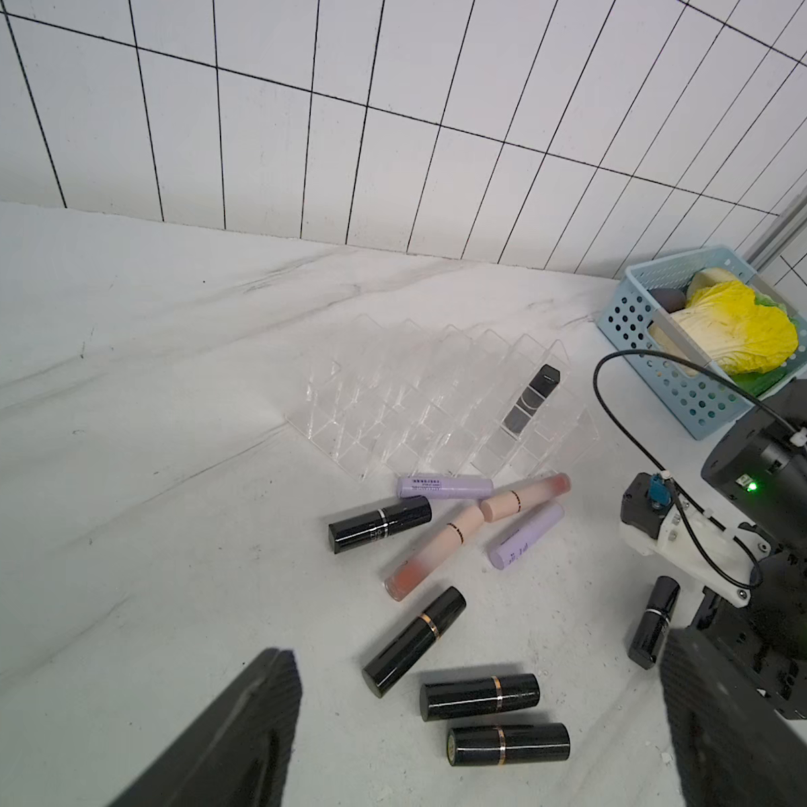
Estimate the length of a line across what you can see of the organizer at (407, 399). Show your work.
Real span ~ 29.9 cm
Edge pixels: (303, 390), (593, 423)
Span in the image = sqrt((593 - 303)**2 + (423 - 390)**2) = 292 px
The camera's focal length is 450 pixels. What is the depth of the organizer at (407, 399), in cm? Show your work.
Distance = focal length * real span / span in the image = 450 * 29.9 / 292 = 46.1 cm
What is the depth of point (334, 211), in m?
0.50
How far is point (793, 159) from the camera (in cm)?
63.3
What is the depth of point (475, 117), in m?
0.47
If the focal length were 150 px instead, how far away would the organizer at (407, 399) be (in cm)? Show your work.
Distance = focal length * real span / span in the image = 150 * 29.9 / 292 = 15.4 cm
